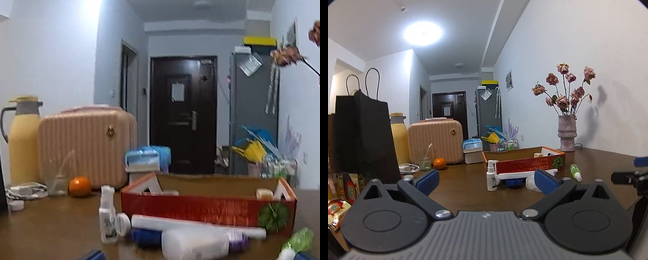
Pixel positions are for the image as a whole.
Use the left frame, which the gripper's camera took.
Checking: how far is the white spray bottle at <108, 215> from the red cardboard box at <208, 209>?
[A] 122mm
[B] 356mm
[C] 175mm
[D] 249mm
C
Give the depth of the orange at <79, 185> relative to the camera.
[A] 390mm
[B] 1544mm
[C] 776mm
C
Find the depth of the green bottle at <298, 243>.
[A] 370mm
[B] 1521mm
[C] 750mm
A
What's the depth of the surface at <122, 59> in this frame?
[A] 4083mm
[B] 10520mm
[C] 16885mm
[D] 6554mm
A
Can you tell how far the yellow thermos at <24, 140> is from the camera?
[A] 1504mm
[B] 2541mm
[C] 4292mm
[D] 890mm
D
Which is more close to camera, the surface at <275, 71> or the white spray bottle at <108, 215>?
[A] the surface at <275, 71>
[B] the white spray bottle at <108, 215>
B
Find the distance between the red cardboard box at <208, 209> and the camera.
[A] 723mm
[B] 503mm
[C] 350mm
B
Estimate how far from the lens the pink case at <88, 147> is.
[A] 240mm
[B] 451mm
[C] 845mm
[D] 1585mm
C
